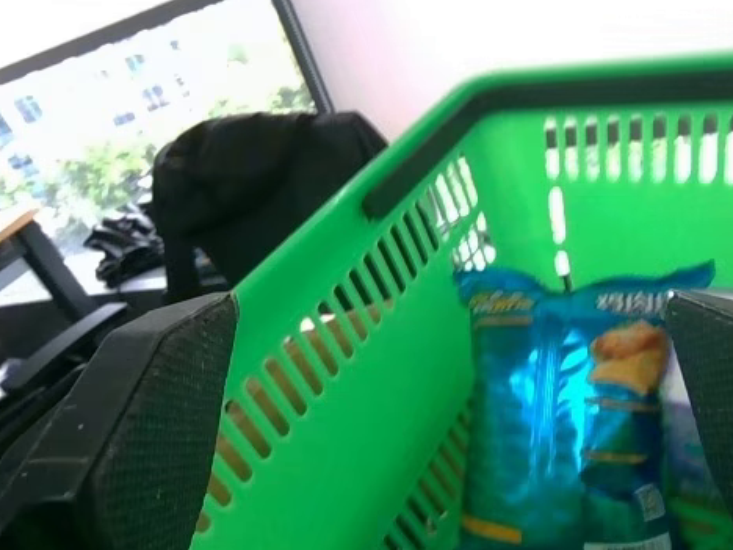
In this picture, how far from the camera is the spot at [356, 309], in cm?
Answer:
28.7
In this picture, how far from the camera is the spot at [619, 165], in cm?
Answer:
32.0
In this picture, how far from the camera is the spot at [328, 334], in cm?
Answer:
27.4
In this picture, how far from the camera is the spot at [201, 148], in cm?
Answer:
85.1
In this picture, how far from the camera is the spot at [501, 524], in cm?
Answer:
27.4
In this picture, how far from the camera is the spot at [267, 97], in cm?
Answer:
105.4
